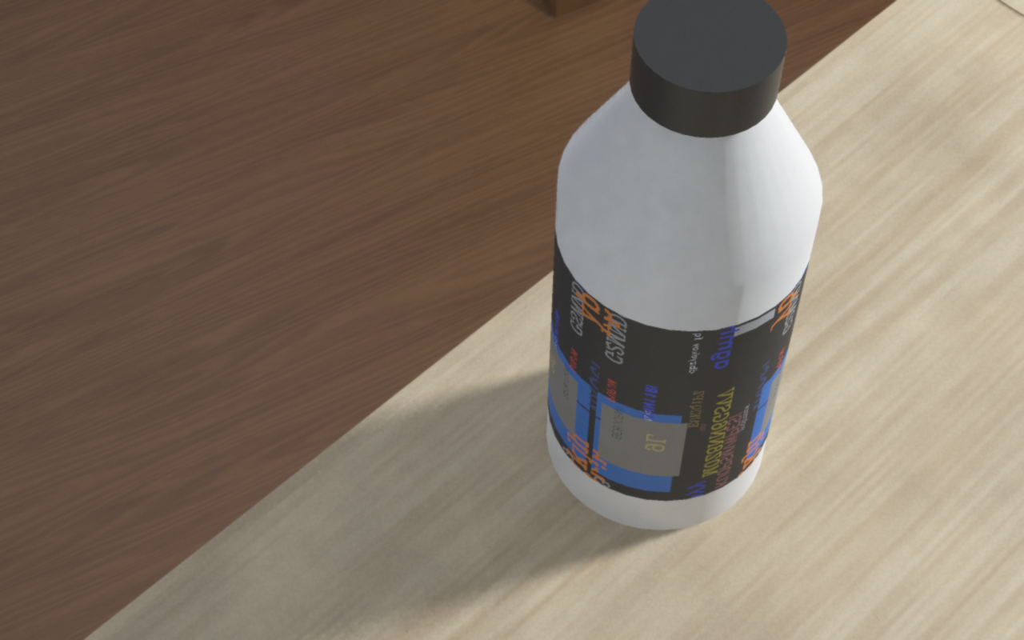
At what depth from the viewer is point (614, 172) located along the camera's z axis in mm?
357

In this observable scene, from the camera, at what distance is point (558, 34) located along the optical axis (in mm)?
2271

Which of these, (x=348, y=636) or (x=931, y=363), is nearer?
(x=348, y=636)

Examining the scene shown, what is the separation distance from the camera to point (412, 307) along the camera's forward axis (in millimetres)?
2013

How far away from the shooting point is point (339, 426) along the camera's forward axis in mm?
1917

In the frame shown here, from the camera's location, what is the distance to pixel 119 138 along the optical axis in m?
2.162

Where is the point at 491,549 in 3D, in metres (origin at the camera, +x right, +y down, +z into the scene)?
(-0.005, 0.058, 0.439)

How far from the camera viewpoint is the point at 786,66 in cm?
224.1

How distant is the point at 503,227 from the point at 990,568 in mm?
1660

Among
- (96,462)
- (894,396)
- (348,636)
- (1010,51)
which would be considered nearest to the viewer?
(348,636)

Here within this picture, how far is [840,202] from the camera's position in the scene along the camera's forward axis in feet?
1.659

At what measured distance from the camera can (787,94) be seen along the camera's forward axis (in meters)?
0.530

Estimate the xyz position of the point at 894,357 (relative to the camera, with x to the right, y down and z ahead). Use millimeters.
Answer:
(104, 10, 474)

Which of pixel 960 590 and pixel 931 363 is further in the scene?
pixel 931 363

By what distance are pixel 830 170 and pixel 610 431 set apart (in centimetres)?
14.2

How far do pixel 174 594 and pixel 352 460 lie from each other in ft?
0.187

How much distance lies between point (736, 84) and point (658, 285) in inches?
1.91

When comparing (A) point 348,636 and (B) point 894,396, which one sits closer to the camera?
(A) point 348,636

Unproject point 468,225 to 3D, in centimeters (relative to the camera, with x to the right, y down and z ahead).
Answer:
(-5.2, -11.4, 208.4)

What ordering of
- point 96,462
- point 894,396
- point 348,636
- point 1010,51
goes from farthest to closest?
point 96,462 → point 1010,51 → point 894,396 → point 348,636

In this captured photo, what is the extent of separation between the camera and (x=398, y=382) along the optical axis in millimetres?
1952

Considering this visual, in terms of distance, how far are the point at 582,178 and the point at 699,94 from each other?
42mm

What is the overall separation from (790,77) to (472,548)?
1865 mm
